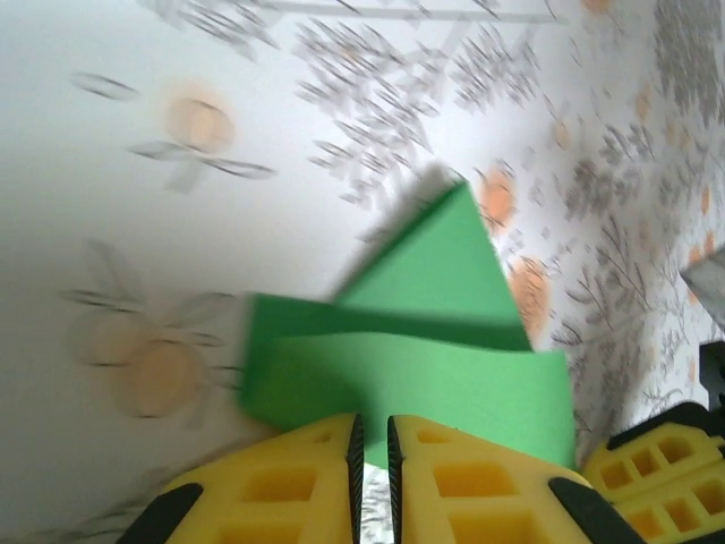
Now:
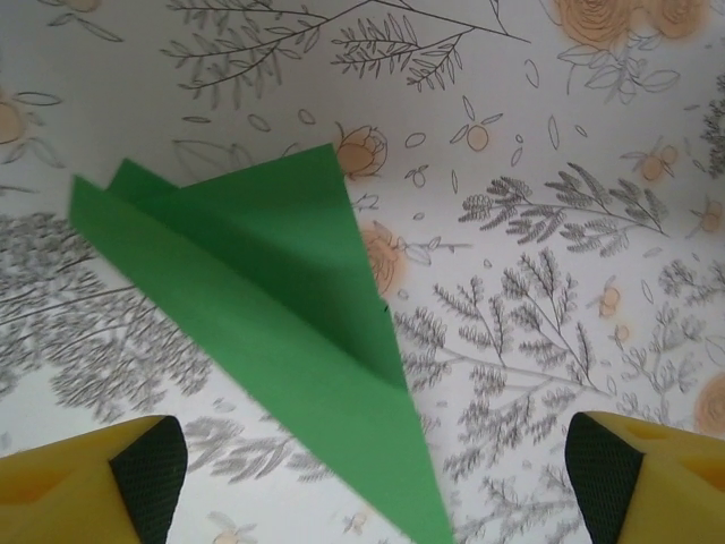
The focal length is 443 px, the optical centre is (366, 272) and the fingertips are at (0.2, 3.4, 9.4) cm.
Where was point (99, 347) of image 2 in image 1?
out of view
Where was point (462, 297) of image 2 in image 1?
[581, 287]
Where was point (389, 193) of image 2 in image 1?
[526, 223]
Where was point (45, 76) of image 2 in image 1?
[201, 270]
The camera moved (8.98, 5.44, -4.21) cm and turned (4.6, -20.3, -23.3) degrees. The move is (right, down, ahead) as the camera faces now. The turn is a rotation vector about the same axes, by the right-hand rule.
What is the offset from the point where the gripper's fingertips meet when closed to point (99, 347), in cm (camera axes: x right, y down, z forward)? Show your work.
Match in image 1: out of view, so can't triangulate
Estimated depth ~ 13.9 cm
Right of the camera = (x - centre x) * depth / focal length = (99 - 366) * 13.9 / 443 = -8.4 cm
Down from the camera = (y - centre y) * depth / focal length = (347 - 272) * 13.9 / 443 = 2.4 cm
From the fingertips = (right, down, depth) - fingertips = (-8.4, 2.4, 13.9) - (0.2, 3.4, 9.4) = (-8.6, -1.0, 4.5) cm
Between the fingers? no
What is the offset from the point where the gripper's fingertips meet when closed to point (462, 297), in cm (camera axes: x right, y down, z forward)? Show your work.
Match in image 1: (581, 287)
Lens distortion: small
Without the rotation = (581, 287) rotated by (-4.6, 20.3, 23.3) degrees = (786, 480)
Shift in x = 786 - 462 = 324 px
Pixels from centre = 786 - 366 = 420 px
Depth = (focal length * move right - pixels from centre * move ahead) / shift = (443 * 8.98 - 420 * (-4.21)) / 324 = (3978.14 - (-1768.2)) / 324 = 5746.34 / 324 = 17.7 cm
Right of the camera = (x - centre x) * depth / focal length = (462 - 366) * 17.7 / 443 = 3.8 cm
Down from the camera = (y - centre y) * depth / focal length = (297 - 272) * 17.7 / 443 = 1.0 cm
From the fingertips = (right, down, depth) - fingertips = (3.8, 1.0, 17.7) - (0.2, 3.4, 9.4) = (3.6, -2.4, 8.3) cm
Between the fingers? no
